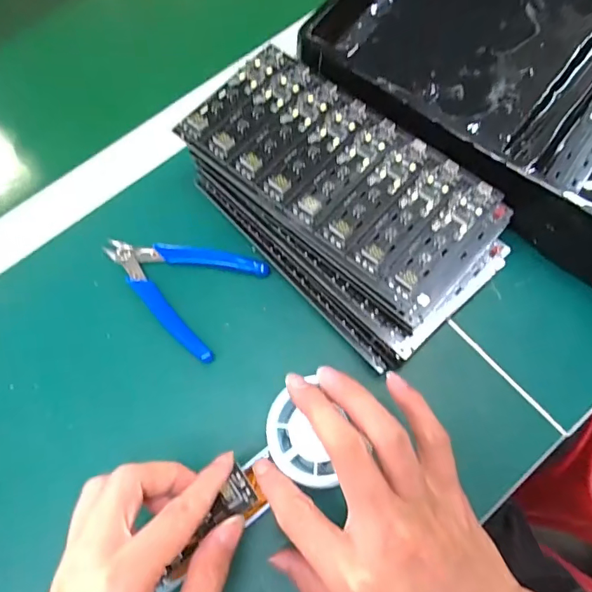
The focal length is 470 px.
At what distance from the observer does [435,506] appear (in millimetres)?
221

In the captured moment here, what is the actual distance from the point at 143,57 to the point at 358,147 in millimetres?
332

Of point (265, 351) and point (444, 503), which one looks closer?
point (444, 503)

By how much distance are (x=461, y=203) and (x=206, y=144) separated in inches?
6.68

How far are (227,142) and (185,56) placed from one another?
28.7 cm

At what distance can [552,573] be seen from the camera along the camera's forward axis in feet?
1.362

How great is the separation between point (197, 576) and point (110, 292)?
8.13 inches

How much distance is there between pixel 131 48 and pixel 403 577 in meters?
0.538

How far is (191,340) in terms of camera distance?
1.065 feet

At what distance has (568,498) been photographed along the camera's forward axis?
611 millimetres

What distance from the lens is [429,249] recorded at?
0.916 ft

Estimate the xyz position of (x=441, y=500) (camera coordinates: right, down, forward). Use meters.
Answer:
(0.070, 0.099, 0.225)

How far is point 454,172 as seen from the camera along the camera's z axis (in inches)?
11.61

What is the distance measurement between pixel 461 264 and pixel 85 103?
0.438m

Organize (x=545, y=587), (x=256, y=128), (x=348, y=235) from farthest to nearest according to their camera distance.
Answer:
(x=545, y=587) > (x=256, y=128) > (x=348, y=235)

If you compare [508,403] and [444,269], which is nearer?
[444,269]

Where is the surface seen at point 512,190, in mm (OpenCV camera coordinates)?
(149, -73, 321)

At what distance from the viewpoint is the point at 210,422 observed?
31.6 cm

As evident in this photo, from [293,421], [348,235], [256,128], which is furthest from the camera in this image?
[256,128]

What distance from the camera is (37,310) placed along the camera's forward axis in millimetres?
348

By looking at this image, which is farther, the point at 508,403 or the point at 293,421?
the point at 508,403

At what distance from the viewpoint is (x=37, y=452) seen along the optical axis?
31.7 centimetres

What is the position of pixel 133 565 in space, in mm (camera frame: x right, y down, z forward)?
(-67, 111, 192)
